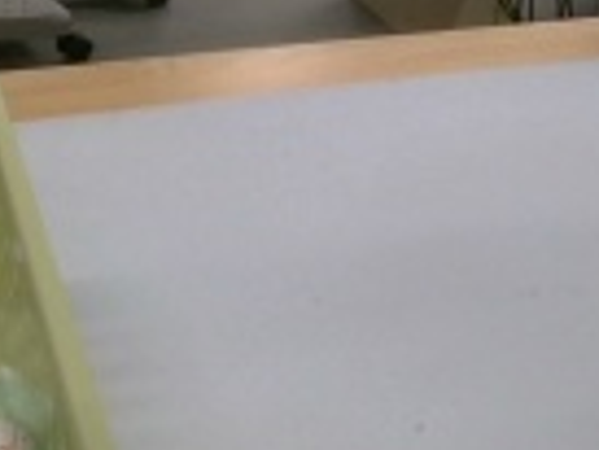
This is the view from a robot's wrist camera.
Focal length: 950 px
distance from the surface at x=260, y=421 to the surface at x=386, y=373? 1.8 inches
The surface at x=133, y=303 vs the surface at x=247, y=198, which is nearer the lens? the surface at x=133, y=303
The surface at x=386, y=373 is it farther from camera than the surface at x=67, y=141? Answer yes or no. no
